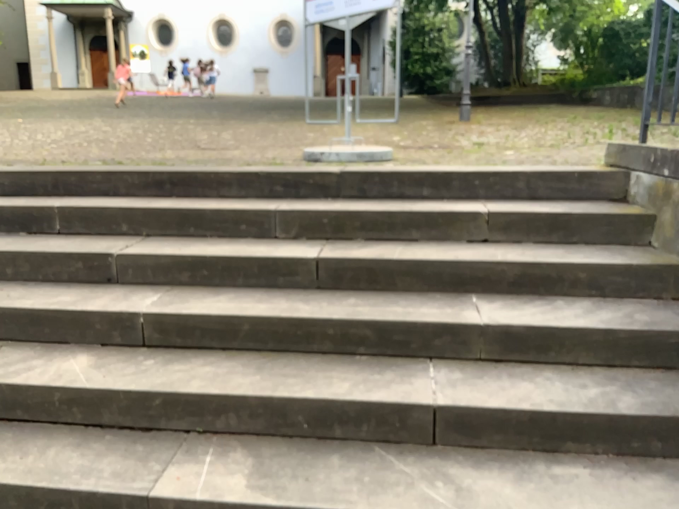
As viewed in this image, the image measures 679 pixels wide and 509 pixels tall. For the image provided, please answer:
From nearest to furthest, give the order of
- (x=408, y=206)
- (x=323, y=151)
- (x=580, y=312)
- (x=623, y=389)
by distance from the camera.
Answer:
1. (x=623, y=389)
2. (x=580, y=312)
3. (x=408, y=206)
4. (x=323, y=151)

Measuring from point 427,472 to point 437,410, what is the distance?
0.21 m

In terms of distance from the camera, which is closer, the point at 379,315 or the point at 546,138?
the point at 379,315

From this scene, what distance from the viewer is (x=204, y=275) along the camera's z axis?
2527 mm

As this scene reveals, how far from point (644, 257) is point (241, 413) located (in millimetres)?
1763

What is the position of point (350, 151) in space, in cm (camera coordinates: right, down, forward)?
(9, -60, 332)

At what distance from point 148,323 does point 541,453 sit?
1497mm

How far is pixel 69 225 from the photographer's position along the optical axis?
9.00ft

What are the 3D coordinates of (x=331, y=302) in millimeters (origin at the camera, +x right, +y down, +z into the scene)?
(-9, 193, 2312)

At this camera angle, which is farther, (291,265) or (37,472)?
(291,265)

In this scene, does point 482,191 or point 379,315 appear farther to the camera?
point 482,191

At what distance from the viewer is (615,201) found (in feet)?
8.69

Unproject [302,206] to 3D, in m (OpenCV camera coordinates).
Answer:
(-0.15, -0.23, 2.77)

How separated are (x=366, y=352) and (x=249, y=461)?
22.4 inches

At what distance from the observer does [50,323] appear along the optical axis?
232 cm

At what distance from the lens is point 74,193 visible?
299cm

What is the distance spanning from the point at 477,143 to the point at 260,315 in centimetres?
261

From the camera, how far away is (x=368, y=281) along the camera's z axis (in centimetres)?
246

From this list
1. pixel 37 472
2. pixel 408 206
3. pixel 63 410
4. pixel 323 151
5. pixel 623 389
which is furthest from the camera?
pixel 323 151

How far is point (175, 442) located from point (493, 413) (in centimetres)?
104

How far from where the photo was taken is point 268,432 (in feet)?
6.19

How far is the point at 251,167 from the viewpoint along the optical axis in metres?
3.06

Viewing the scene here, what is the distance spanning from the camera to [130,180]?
3.08 m
